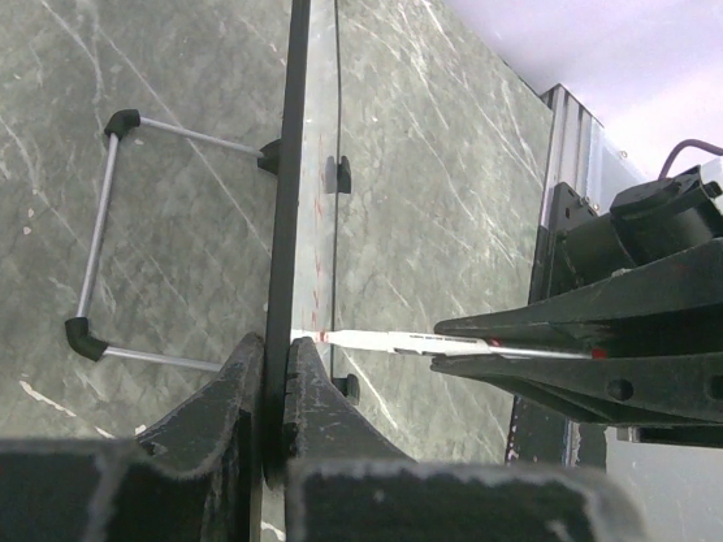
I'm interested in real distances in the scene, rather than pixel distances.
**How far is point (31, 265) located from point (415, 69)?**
42.0 cm.

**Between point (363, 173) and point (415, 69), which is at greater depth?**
Point (415, 69).

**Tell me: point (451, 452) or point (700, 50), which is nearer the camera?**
Point (451, 452).

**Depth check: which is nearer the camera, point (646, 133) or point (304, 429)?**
Point (304, 429).

